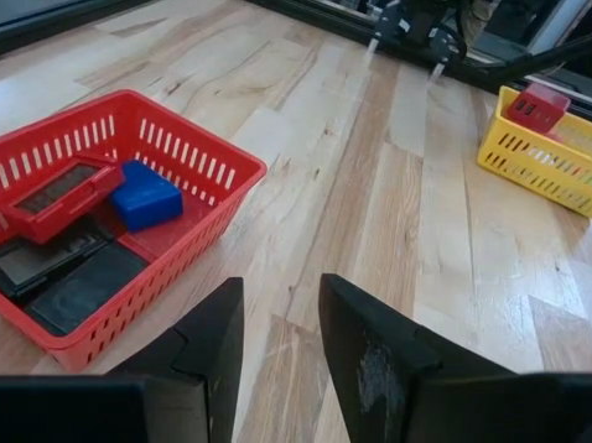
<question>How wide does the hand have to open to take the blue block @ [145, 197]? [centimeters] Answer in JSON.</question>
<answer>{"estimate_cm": 4}</answer>
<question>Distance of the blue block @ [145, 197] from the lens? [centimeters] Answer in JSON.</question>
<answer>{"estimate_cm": 23}</answer>
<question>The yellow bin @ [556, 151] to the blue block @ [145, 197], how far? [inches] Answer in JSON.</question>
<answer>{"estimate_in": 15}</answer>
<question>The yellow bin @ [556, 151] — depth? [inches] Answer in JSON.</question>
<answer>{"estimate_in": 15}</answer>
